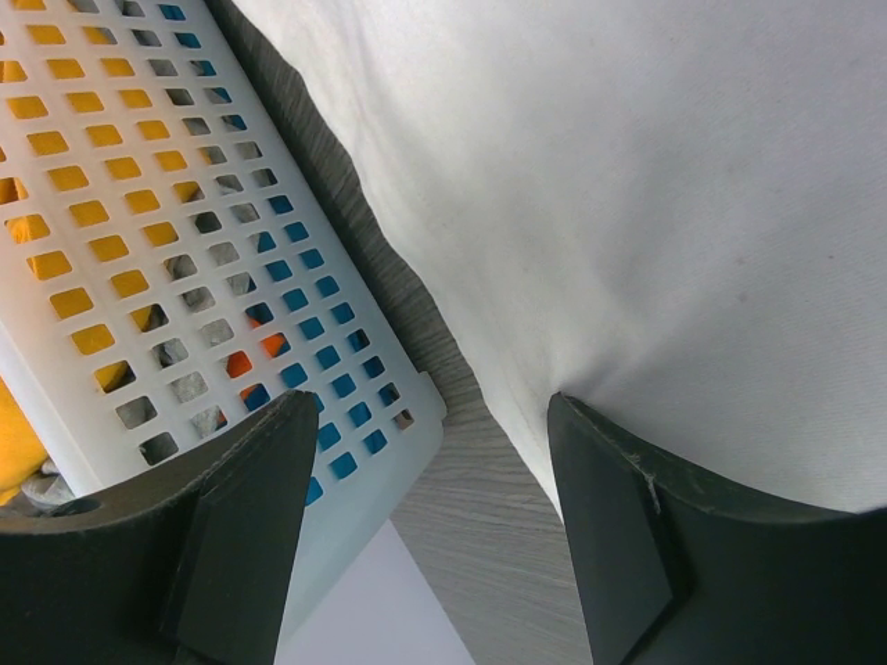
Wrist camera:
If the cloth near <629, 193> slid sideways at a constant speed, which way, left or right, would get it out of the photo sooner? right
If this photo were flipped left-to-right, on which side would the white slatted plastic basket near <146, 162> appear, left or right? right
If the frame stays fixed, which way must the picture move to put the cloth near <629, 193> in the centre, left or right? left
